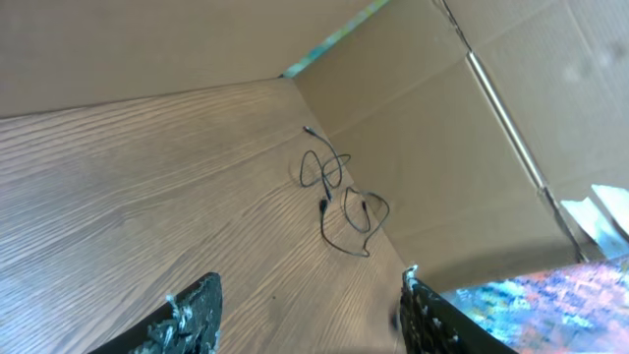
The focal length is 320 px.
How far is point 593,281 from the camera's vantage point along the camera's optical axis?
0.826 meters

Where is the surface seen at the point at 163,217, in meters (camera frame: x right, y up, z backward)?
(-0.229, -0.061, -0.480)

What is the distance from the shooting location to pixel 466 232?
91.0 centimetres

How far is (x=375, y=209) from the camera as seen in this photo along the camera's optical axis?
3.299 feet

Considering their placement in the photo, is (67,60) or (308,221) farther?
(308,221)

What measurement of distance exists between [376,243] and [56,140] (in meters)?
0.781

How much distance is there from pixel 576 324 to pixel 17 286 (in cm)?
120.8

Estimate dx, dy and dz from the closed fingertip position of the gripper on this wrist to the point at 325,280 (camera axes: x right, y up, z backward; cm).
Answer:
(2.4, -19.3, -60.6)

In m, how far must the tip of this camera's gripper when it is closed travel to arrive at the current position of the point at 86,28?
0.387

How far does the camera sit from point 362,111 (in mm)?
919

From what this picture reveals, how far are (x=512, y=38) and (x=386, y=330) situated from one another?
0.750m

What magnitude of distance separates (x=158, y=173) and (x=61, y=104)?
153mm

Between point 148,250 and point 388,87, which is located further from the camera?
point 388,87

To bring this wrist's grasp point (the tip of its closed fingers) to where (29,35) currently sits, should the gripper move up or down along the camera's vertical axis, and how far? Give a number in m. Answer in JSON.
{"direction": "up", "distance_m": 0.168}

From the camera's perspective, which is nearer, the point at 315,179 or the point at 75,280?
the point at 75,280

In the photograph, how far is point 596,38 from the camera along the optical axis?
65.8cm

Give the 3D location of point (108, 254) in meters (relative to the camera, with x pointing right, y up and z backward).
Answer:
(-0.264, -0.098, -0.404)

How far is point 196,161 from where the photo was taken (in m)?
0.570

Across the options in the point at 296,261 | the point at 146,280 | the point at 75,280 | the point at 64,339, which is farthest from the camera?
the point at 296,261

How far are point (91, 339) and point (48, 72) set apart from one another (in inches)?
12.03

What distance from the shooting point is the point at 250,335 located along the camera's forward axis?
0.506 m

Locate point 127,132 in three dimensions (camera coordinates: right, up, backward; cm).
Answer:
(-29.2, 7.0, -49.2)

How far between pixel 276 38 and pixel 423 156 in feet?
1.642

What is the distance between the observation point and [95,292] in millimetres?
377

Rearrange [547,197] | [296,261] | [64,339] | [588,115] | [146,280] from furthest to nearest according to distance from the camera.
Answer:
[547,197], [588,115], [296,261], [146,280], [64,339]

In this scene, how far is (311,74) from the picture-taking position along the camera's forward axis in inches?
37.30

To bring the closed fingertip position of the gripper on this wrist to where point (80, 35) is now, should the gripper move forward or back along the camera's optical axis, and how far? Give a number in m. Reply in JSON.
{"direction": "forward", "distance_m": 0.241}
